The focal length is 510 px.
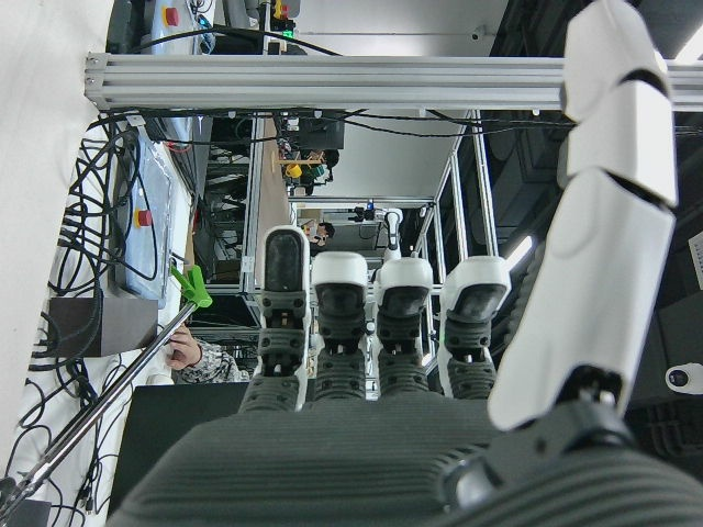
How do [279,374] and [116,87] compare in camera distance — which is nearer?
[279,374]

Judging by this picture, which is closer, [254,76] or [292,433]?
[292,433]

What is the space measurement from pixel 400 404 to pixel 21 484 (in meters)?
0.55

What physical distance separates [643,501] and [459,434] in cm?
4.0

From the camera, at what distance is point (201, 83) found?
0.61 meters

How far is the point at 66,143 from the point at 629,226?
625 millimetres

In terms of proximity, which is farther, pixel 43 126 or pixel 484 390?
pixel 43 126

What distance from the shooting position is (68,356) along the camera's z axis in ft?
2.08

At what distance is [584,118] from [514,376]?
0.06 metres

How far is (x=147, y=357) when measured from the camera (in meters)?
0.81

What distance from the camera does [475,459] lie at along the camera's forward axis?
9.2 cm

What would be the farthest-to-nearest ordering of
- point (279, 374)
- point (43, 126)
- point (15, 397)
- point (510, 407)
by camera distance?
point (43, 126) > point (15, 397) > point (279, 374) > point (510, 407)

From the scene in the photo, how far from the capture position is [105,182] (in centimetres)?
75.7

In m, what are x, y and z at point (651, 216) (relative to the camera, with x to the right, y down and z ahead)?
(0.054, -0.009, 0.092)

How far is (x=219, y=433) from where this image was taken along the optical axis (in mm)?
104

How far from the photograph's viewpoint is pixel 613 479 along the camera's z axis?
0.239 ft

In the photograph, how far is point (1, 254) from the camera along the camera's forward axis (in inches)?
18.31

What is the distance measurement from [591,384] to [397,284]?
10.7 centimetres

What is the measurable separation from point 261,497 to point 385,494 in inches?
0.84

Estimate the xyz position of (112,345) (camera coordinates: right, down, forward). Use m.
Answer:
(-0.340, 0.111, 0.721)

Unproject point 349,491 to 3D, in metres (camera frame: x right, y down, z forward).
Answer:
(-0.001, 0.039, 0.089)

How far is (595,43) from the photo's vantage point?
0.12 metres

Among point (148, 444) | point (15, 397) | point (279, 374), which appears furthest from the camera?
point (148, 444)
